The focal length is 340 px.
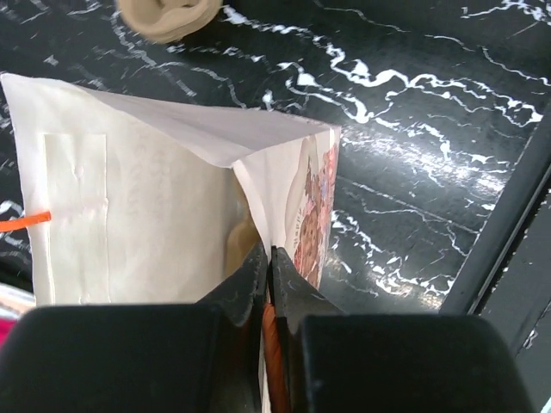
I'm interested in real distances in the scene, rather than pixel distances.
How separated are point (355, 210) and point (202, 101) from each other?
22.8cm

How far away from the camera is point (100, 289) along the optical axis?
0.19 meters

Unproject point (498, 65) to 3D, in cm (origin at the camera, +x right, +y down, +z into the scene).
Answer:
(23.7, -15.4, 35.5)

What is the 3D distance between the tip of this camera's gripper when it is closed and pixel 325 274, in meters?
0.29

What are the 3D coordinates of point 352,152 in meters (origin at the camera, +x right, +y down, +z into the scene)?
(0.089, -0.067, 0.392)

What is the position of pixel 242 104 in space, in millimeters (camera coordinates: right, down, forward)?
(-41, -125, 400)

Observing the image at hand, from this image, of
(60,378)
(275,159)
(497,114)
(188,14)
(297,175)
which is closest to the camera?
(60,378)

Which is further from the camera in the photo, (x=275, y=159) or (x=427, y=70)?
(x=427, y=70)

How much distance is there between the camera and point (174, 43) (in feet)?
1.31

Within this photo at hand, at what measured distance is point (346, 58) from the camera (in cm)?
37.5

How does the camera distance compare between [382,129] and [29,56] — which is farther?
[29,56]

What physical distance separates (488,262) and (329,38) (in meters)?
0.32

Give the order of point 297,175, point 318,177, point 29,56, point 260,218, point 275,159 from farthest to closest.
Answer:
point 29,56
point 318,177
point 297,175
point 275,159
point 260,218

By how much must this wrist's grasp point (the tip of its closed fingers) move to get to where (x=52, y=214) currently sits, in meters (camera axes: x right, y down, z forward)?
(-0.111, -0.017, 0.018)

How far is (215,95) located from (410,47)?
0.742 feet

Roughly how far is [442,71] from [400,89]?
0.05 meters

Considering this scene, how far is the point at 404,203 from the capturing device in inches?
15.53

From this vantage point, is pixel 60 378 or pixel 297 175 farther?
pixel 297 175

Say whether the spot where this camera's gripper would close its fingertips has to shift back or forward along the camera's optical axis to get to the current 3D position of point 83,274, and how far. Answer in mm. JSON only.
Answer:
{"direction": "forward", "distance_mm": 31}

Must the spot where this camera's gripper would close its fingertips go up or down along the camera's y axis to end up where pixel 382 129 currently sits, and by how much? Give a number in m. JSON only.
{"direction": "up", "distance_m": 0.111}

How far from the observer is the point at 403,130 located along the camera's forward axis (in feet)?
1.25

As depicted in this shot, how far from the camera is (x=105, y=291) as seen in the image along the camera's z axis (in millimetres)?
191

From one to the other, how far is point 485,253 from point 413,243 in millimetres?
84

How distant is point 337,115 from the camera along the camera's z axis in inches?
15.23

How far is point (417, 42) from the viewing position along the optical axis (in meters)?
0.36

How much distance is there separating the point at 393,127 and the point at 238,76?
190 millimetres

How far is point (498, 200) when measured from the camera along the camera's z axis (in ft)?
1.25
